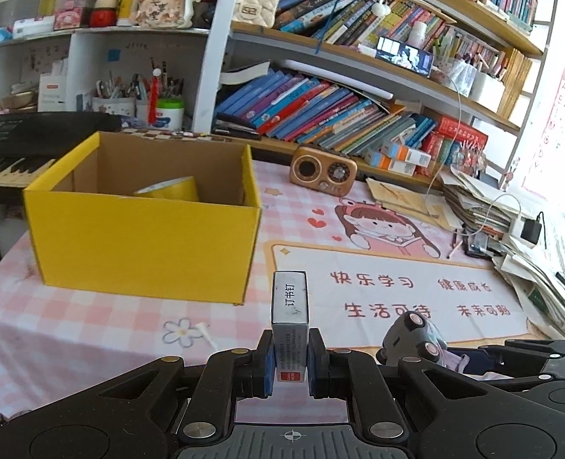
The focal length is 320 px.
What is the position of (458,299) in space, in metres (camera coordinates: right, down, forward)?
(0.281, 0.107, 0.446)

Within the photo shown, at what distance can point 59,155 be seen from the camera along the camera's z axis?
1.763ft

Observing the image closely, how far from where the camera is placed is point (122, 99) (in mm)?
790

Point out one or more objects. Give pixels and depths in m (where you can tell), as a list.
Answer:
- yellow cardboard box (143,246): 0.282 m
- small staple box (289,306): 0.113 m
- pink checked tablecloth (92,319): 0.270 m
- black keyboard (7,144)
- small brown radio (324,171): 0.663 m

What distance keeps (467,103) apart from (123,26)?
941 millimetres

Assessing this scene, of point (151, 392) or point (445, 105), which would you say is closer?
point (151, 392)

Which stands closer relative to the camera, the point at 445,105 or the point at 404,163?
the point at 404,163

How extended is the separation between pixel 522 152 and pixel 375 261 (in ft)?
2.57

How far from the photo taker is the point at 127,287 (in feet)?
1.00

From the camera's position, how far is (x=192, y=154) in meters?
0.45

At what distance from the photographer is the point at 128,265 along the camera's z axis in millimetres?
290

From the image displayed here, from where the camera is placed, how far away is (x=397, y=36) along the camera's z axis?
0.72 metres

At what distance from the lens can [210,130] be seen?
2.526 ft

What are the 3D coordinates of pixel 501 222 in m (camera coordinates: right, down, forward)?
(0.592, -0.033, 0.718)

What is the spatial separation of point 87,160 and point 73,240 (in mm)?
176

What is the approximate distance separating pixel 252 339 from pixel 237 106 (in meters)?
0.67

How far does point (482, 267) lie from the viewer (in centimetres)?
56.9

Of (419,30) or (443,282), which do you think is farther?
(419,30)
